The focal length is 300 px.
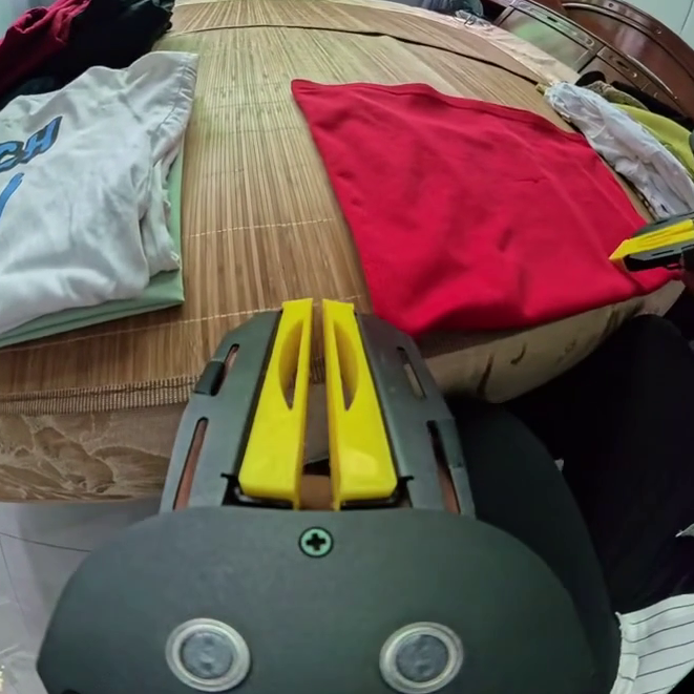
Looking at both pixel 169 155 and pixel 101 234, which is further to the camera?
pixel 169 155

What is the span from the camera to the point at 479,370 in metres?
0.227

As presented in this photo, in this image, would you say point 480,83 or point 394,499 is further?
point 480,83

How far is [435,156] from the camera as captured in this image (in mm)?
260

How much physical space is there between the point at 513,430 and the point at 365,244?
18.4 cm

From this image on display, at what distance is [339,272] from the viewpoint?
0.658ft

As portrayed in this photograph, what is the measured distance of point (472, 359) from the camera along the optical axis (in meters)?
0.214

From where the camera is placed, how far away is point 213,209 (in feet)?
0.657

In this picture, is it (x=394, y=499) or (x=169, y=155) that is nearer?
(x=394, y=499)

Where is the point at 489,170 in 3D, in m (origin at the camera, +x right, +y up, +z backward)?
(0.170, 0.195, -0.281)

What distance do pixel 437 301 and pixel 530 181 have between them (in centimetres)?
28.1

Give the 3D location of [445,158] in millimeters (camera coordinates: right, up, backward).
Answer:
(110, 196, -265)

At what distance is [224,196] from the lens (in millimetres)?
206

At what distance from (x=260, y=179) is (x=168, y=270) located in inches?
4.74

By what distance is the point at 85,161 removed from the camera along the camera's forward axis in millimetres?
160

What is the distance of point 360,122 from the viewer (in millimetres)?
259

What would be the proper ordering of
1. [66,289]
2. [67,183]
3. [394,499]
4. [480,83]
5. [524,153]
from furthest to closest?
[480,83], [524,153], [67,183], [66,289], [394,499]

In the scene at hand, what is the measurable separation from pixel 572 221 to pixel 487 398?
0.815 ft

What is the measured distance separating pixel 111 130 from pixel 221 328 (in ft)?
0.815

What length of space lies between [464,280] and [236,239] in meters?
0.166

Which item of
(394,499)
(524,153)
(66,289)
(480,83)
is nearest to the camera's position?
(394,499)

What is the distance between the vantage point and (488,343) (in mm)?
209

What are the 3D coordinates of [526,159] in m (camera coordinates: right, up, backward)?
(0.260, 0.250, -0.319)
